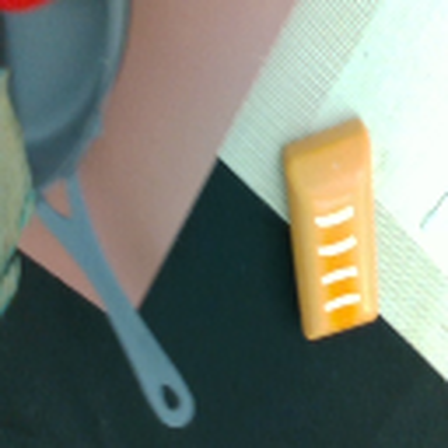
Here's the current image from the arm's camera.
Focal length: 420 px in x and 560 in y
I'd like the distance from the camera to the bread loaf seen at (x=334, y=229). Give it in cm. 25.0 cm
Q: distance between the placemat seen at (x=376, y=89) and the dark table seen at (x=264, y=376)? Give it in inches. 6.6 in
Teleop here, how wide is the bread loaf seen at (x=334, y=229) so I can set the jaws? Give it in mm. 46 mm
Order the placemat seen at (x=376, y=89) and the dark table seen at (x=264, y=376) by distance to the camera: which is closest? the placemat
